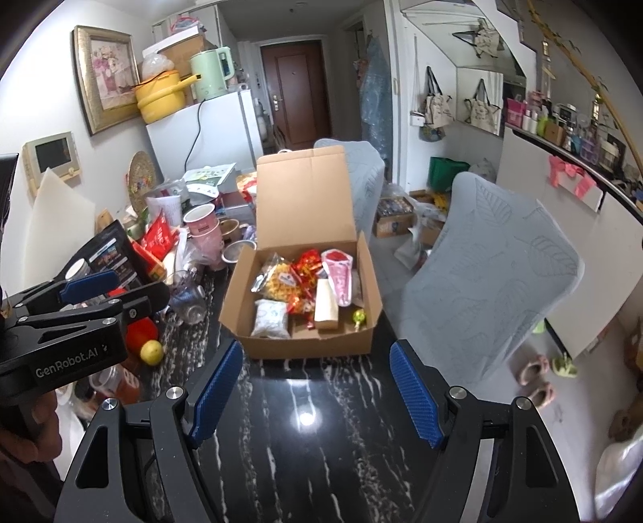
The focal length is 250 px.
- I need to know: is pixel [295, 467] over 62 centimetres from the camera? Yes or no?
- No.
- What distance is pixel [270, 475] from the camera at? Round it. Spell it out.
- Twenty-nine centimetres.
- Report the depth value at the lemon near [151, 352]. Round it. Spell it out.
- Forty-three centimetres.
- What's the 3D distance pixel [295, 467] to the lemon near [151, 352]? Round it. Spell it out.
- Thirty-seven centimetres.
